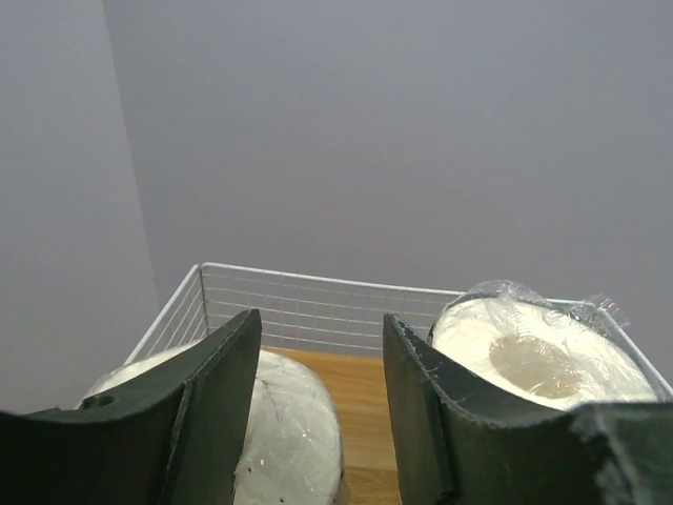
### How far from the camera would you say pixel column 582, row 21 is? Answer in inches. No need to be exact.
12 inches

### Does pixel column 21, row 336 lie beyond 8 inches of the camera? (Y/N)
Y

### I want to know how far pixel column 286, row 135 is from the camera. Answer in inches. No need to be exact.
14 inches

